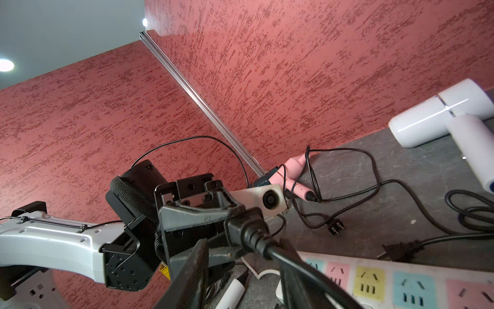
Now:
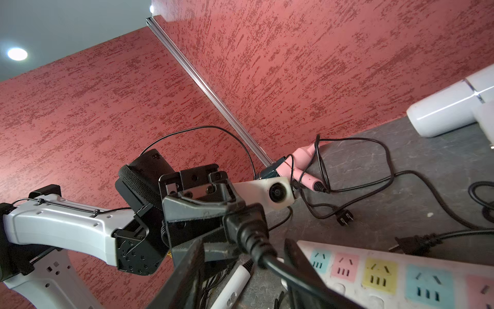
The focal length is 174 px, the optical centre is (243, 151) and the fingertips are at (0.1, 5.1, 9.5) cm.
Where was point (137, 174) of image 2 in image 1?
[129, 186]
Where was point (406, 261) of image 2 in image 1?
[393, 268]
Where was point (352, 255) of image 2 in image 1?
[343, 264]
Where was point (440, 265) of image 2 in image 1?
[423, 271]
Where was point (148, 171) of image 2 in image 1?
[140, 182]
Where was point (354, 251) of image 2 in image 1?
[345, 259]
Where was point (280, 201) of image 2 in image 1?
[273, 208]
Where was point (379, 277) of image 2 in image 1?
[368, 284]
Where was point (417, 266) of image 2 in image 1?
[403, 273]
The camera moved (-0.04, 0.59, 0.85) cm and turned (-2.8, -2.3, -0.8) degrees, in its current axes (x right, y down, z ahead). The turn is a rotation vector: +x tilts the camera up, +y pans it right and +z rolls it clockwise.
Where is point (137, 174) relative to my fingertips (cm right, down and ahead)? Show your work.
Match in image 1: (129, 186)
Lens distortion: small
Corrected for the turn = (129, 186) rotated by (2.8, 2.3, 0.8) degrees = (139, 175)
Shift in x = 139 - 137 = 2 px, too small to triangulate
Depth by eye ≈ 22.2 cm
Right of the camera ≈ -13.6 cm
Down from the camera ≈ 2.8 cm
Offset = (right, down, depth) - fingertips = (-13.6, 2.8, 22.2) - (0.1, 5.1, 9.5) = (-13.7, -2.3, 12.7) cm
Would the fingertips close on that exact spot? no
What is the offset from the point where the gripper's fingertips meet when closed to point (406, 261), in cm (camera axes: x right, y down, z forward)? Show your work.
Match in image 1: (393, 268)
Lens distortion: small
Corrected for the turn = (393, 268) rotated by (2.8, 2.3, 0.8) degrees = (399, 262)
Shift in x = 399 - 406 = -7 px, too small to triangulate
Depth by eye ≈ 19.3 cm
Right of the camera ≈ 18.1 cm
Down from the camera ≈ 11.4 cm
Offset = (right, down, depth) - fingertips = (18.1, 11.4, 19.3) - (0.1, 5.1, 9.5) = (18.0, 6.3, 9.8) cm
Would the fingertips close on that exact spot? no
